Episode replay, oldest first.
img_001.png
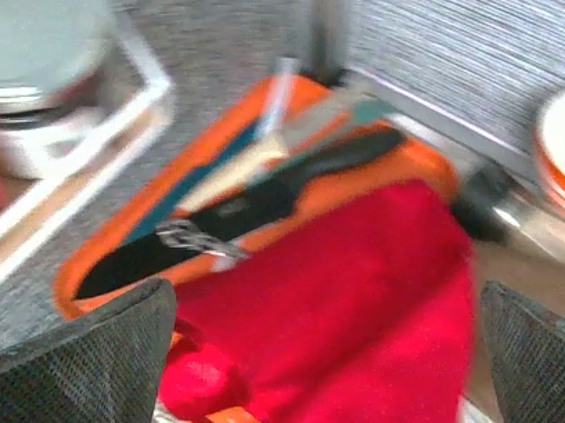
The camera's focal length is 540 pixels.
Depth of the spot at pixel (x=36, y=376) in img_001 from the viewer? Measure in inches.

3.4 inches

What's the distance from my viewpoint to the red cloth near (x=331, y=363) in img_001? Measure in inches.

13.9 inches

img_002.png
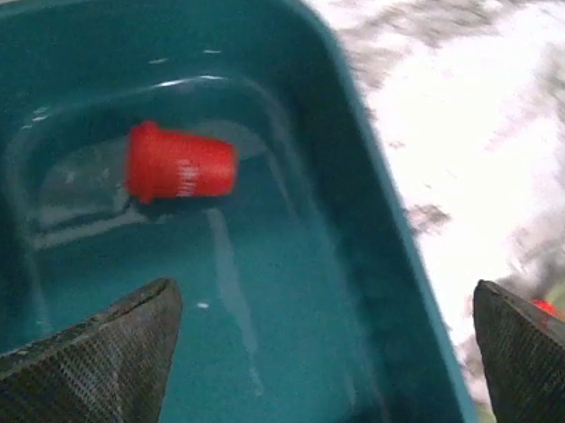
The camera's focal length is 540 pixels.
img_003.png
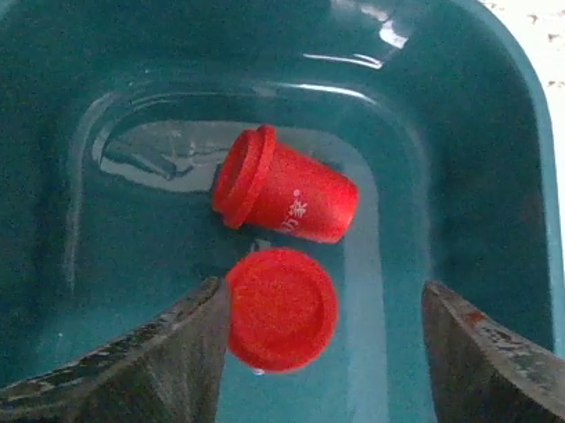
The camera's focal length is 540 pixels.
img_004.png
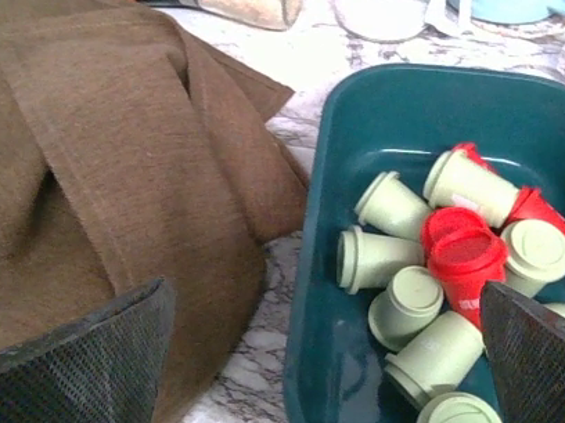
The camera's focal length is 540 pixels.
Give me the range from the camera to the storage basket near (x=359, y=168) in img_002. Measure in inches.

8.9 inches

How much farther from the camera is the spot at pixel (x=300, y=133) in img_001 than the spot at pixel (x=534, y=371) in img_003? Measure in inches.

16.6 inches

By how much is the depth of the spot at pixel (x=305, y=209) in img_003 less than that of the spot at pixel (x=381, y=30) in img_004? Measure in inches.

9.9 inches

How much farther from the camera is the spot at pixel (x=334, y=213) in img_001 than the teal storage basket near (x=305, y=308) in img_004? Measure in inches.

7.7 inches

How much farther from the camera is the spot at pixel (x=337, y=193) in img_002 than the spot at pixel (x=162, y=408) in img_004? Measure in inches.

1.5 inches

